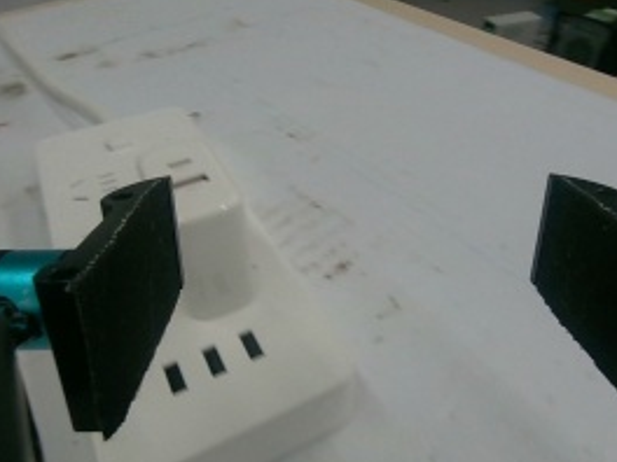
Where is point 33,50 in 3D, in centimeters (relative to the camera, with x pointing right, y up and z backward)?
(-24.7, 16.3, -46.0)

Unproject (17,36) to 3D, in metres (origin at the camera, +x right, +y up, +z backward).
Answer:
(-0.276, 0.186, -0.486)

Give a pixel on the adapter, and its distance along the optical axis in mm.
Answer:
(204,206), 164 mm

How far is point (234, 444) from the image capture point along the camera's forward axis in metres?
0.160

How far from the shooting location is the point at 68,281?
0.229 feet

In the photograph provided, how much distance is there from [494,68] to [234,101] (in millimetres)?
210

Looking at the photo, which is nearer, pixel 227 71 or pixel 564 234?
pixel 564 234

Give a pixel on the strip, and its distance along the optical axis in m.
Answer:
[209, 386], 0.170 m

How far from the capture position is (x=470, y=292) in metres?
0.236

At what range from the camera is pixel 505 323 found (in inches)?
8.75

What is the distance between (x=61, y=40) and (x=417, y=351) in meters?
0.441

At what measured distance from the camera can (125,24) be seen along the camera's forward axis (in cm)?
50.3

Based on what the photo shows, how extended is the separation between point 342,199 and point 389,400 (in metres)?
0.125

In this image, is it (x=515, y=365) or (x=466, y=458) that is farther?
(x=515, y=365)

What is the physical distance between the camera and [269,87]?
0.392 metres

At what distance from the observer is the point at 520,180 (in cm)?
29.8

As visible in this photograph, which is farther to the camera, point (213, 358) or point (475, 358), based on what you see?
point (475, 358)

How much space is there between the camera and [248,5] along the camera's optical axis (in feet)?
1.750

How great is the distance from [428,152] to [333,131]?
6.6cm
